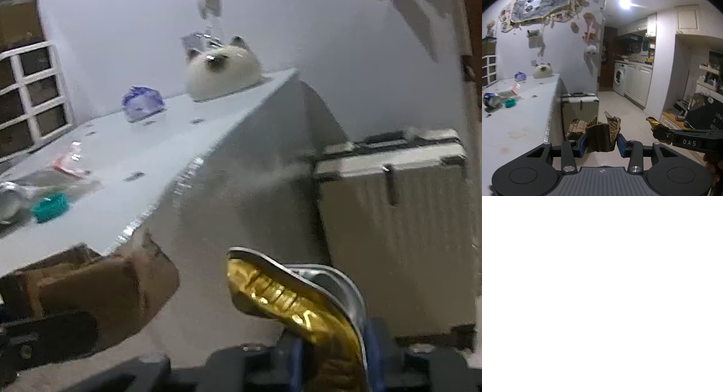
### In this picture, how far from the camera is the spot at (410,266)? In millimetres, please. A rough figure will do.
around 1027mm

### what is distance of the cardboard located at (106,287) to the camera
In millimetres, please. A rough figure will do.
around 211mm

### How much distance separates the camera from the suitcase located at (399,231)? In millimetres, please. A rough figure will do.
around 997mm

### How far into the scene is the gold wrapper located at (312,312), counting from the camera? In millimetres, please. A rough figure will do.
around 129mm

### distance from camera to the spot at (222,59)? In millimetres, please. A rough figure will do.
around 997mm

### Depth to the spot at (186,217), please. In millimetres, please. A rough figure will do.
around 517mm

